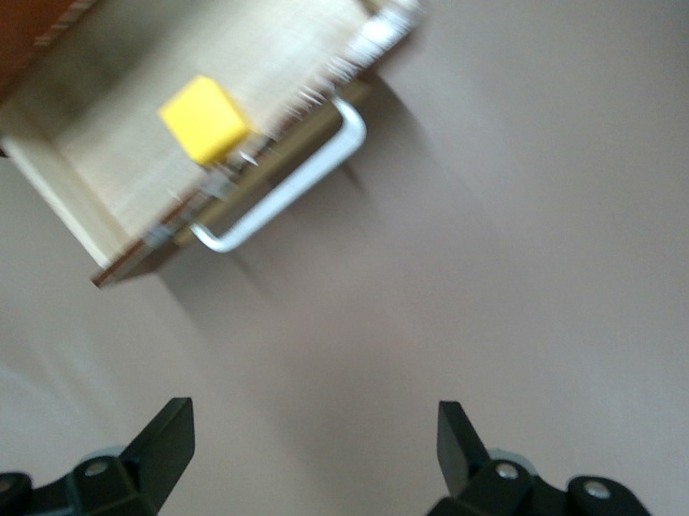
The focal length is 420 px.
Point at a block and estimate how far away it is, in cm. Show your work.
Location: (206, 119)
Edges: (178, 92), (231, 149)
Size in the image = √((231 - 178)² + (149 - 92)²) = 78 px
True size ≈ 6.1 cm
Distance from the camera = focal length × true size / size in the image = 420 × 6.1 / 78 = 32.8 cm
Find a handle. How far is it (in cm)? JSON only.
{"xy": [284, 194], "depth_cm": 34.3}
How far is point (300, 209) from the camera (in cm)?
48.0
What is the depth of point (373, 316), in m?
0.479
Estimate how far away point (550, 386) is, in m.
0.458
